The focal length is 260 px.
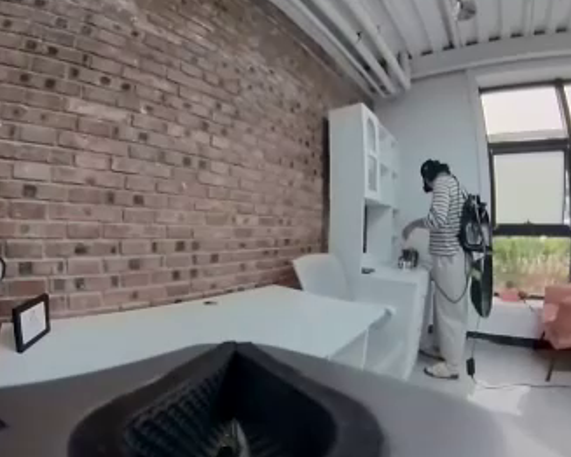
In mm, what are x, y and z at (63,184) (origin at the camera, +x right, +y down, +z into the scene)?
(-676, -133, 627)

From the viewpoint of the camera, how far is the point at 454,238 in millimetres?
1689

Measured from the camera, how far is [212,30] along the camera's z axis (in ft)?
3.399

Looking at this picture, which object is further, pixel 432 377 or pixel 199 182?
pixel 432 377

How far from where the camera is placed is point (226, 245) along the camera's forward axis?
118.5 centimetres

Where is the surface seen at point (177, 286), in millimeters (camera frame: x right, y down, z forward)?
(-430, 241, 988)

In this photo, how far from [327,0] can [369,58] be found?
2.454ft

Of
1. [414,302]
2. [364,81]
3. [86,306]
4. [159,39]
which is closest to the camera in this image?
[86,306]

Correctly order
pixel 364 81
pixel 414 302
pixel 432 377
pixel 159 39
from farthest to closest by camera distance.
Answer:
1. pixel 364 81
2. pixel 432 377
3. pixel 414 302
4. pixel 159 39

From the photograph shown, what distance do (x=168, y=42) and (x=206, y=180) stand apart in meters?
0.618

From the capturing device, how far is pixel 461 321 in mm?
1762

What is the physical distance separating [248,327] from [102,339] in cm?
44.8

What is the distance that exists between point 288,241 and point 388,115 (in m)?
2.135

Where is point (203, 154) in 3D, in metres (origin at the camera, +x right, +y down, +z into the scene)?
(-0.346, -0.319, 1.056)

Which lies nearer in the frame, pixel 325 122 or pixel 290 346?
pixel 290 346

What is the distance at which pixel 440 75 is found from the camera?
2442mm

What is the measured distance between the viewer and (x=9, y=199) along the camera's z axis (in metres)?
0.500

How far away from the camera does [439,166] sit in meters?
1.772

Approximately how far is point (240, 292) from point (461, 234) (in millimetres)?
1501

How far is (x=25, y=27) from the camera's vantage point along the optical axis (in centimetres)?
44.2

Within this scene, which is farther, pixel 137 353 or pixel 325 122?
pixel 325 122

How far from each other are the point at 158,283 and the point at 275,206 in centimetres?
76.9

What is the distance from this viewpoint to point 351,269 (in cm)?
175.7
